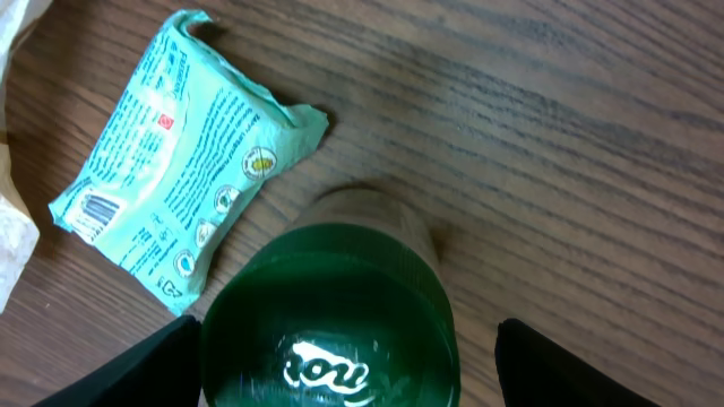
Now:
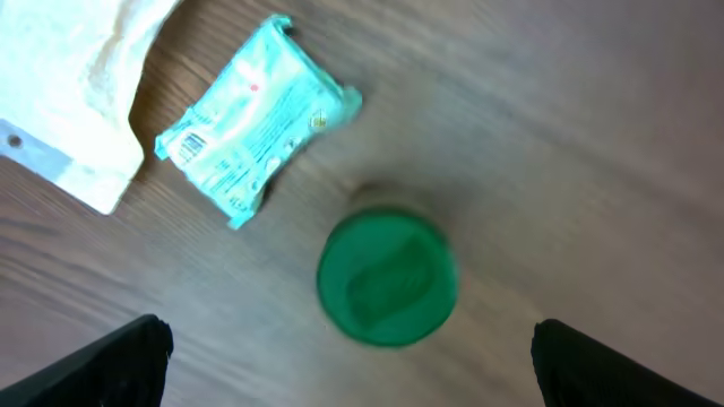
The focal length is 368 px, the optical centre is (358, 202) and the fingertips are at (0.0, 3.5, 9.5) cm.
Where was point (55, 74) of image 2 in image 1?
out of view
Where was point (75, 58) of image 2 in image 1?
out of view
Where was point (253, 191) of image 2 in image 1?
[185, 270]
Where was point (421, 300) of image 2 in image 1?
out of view
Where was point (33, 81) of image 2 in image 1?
out of view
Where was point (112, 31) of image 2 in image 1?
out of view
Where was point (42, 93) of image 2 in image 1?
out of view
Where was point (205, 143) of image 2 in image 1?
[115, 206]
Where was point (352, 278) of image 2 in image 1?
out of view
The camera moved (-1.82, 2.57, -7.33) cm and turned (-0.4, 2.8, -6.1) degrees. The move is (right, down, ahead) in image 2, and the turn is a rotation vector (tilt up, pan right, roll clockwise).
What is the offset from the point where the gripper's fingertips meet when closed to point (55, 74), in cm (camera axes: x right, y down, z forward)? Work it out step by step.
Same point in image 1: out of view, so can't triangulate
Depth ≈ 21.2 cm
Right of the camera ≈ -17.7 cm
Down from the camera ≈ -7.5 cm
From the fingertips = (right, down, depth) − fingertips = (-17.7, -7.5, 21.2) − (0.0, 3.5, 9.5) = (-17.7, -11.0, 11.7) cm
Would the fingertips close on that exact spot? no
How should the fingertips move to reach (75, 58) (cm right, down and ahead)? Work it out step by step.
Same point in image 1: out of view, so can't triangulate
Depth ≈ 20.8 cm
Right of the camera ≈ -16.2 cm
Down from the camera ≈ -8.2 cm
From the fingertips = (right, down, depth) − fingertips = (-16.2, -8.2, 20.8) − (0.0, 3.5, 9.5) = (-16.2, -11.7, 11.3) cm
Would the fingertips close on that exact spot? no
